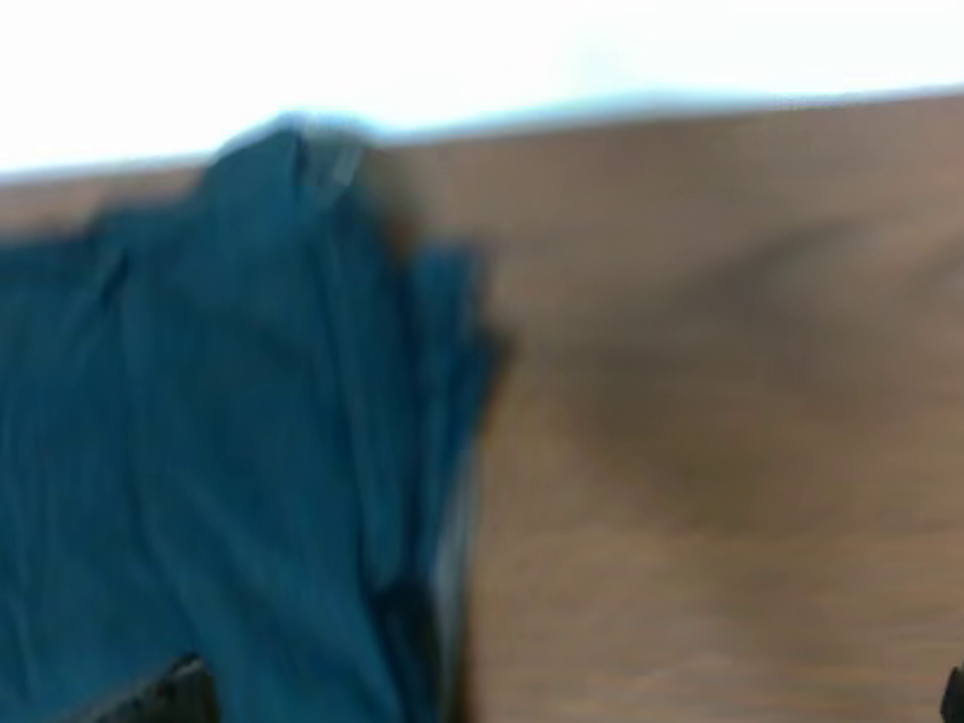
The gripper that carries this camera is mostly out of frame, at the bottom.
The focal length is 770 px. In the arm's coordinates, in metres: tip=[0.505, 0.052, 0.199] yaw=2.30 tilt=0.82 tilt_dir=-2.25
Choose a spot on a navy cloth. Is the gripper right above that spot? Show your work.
Navy cloth: pixel (163, 488)
Going straight down, the gripper lands at: (676, 697)
Offset right in the picture ≈ -0.185 m
Offset up in the picture ≈ 0.072 m
Picture right, in the arm's axes = (cos(yaw), sin(yaw)) = (cos(2.30), sin(2.30)) = (-0.666, 0.746)
Picture up, in the arm's axes = (-sin(yaw), cos(yaw)) = (-0.746, -0.666)
Move = offset right × picture right + offset up × picture up = -0.185 × (-0.666, 0.746) + 0.072 × (-0.746, -0.666) = (0.069, -0.186) m
New position = tip + move = (0.505, 0.052) + (0.069, -0.186) = (0.574, -0.134) m
Distance to move = √(0.069² + (-0.186)²) = 0.198 m
Lined up (within 0.02 m)? 0.198 ≥ 0.02, so no
